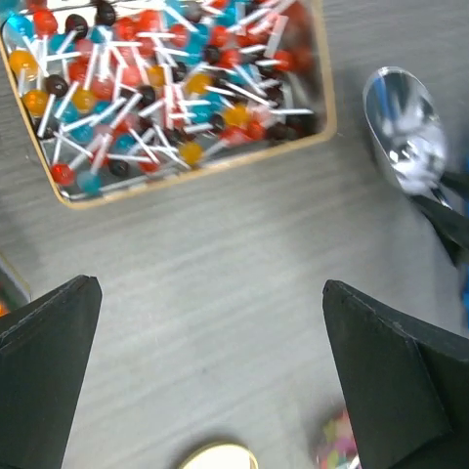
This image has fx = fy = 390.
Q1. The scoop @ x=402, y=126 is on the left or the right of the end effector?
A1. Right

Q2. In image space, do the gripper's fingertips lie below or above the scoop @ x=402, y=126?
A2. Below

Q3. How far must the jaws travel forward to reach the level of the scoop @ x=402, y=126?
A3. 199 mm

